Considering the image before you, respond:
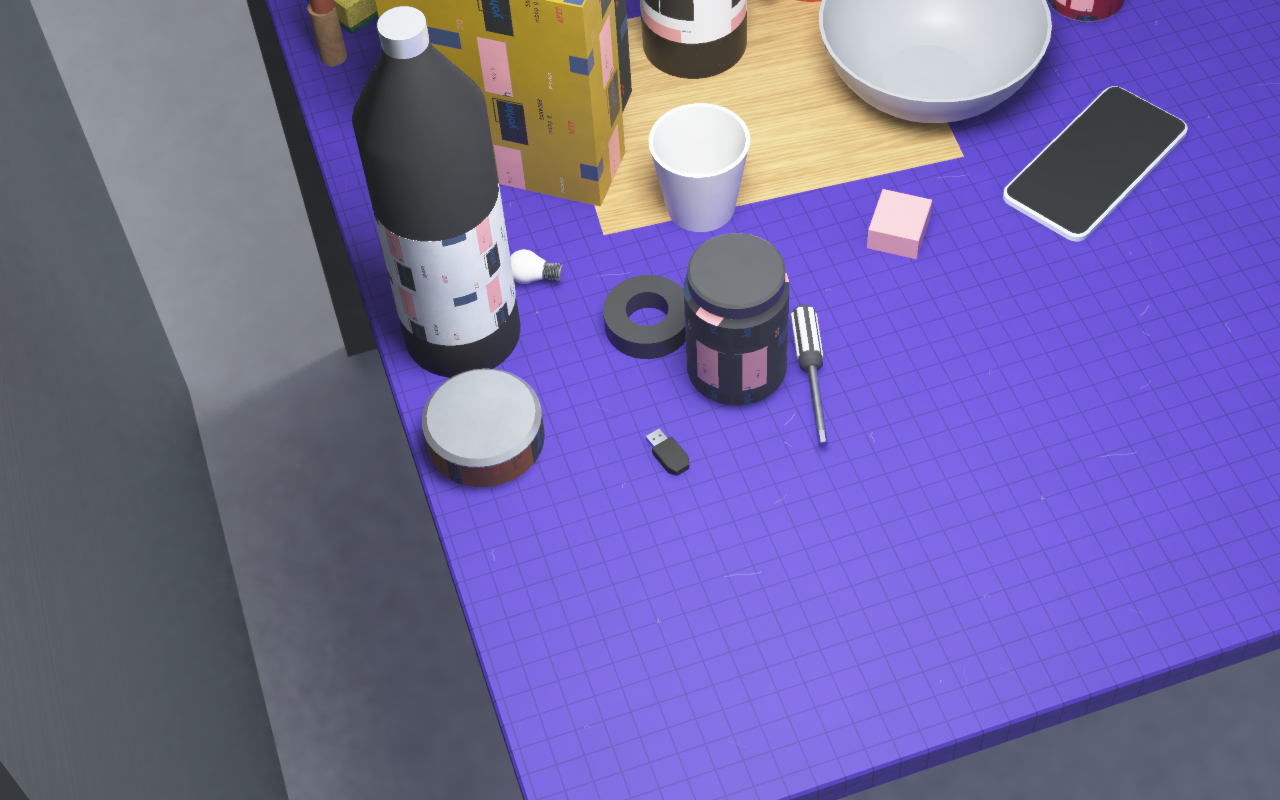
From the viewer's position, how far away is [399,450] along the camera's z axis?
246.6cm

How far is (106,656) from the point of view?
1197mm

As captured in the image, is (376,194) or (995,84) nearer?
(376,194)

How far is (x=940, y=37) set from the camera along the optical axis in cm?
156.3

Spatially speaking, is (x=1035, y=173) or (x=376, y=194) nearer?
(x=376, y=194)

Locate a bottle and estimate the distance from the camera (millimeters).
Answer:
(436, 202), 1231 millimeters

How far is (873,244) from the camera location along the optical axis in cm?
143.6

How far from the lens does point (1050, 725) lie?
1231 mm

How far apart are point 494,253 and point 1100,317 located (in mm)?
454

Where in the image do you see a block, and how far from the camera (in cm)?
[899,224], 142.5 cm

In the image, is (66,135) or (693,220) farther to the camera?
(66,135)

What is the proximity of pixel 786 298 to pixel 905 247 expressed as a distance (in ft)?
0.567

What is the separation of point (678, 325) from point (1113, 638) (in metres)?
0.383

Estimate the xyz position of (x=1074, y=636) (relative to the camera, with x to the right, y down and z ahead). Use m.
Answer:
(0.287, 0.156, 1.240)

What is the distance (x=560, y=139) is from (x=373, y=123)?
0.843ft

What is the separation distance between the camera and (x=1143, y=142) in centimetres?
148.2

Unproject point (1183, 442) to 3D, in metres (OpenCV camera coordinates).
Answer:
(0.384, 0.030, 1.326)

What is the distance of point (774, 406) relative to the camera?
1.360 m

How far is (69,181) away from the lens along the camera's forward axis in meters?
1.824
